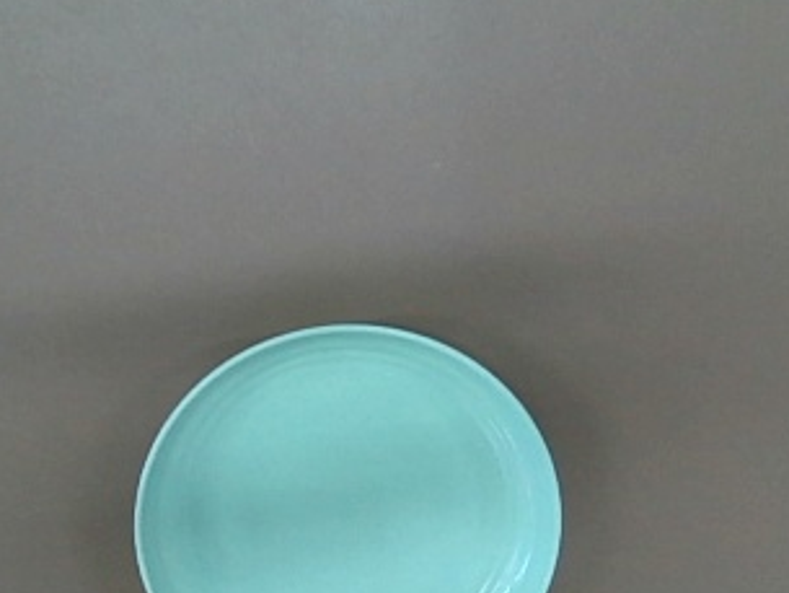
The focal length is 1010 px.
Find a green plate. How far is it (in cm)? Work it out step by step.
Pixel: (350, 506)
Opposite edges: (135, 521), (560, 521)
Span in the image = 560 - 135 = 425 px
True span ≈ 19.6 cm
Distance = focal length * true span / span in the image = 1010 * 19.6 / 425 = 46.6 cm
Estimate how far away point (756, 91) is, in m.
0.445
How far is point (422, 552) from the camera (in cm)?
48.8
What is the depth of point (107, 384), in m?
0.464
